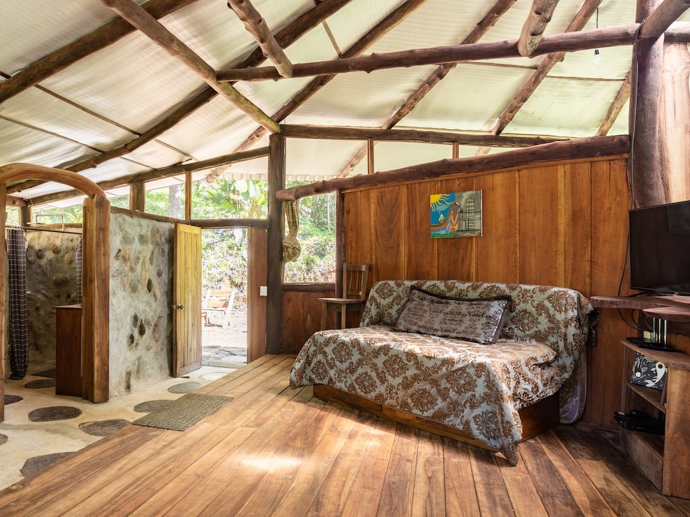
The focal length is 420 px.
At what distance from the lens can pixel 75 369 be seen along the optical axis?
166 inches

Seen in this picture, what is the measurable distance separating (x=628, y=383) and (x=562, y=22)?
12.6 ft

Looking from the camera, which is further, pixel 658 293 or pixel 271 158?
pixel 271 158

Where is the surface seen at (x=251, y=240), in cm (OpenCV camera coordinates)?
(-130, -25, 570)

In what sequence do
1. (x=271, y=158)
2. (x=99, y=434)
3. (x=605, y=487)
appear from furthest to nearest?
(x=271, y=158) → (x=99, y=434) → (x=605, y=487)

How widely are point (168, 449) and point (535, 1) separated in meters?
3.51

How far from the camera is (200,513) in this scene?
190 centimetres

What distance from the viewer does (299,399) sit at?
144 inches

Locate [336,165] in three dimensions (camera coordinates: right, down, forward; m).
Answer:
(-0.12, -1.30, 5.83)

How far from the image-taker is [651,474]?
228 cm

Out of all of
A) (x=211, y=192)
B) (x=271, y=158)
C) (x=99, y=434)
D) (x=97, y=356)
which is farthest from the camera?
(x=211, y=192)

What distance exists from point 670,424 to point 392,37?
425cm

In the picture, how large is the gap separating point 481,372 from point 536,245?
1434mm

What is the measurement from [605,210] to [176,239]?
4.43m

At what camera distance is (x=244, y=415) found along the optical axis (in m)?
3.21

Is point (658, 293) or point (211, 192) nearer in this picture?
point (658, 293)

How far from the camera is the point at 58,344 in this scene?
431 cm

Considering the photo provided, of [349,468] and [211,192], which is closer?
[349,468]

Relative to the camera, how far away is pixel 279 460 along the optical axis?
2452mm

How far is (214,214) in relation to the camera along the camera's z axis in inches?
444

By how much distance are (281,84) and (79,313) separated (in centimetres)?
334

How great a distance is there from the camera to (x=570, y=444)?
2784 mm

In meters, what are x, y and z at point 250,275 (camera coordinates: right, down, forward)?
(-1.31, 0.24, 5.72)
